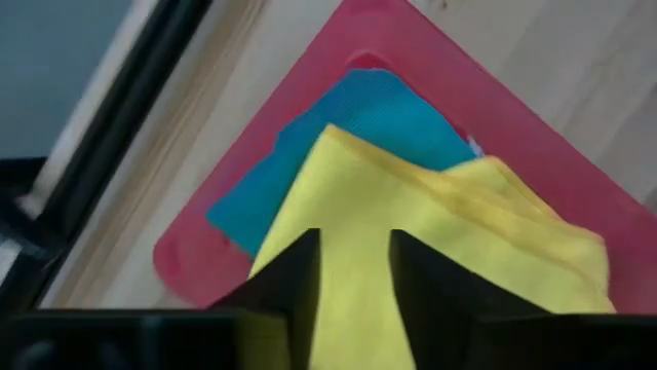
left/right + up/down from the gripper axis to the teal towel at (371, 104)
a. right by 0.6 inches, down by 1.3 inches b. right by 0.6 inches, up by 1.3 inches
b. right by 0.6 inches, up by 1.3 inches
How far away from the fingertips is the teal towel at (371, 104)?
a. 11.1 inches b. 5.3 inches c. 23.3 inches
b. 5.3 inches
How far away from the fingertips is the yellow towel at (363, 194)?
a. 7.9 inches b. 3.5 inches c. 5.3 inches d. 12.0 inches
b. 3.5 inches
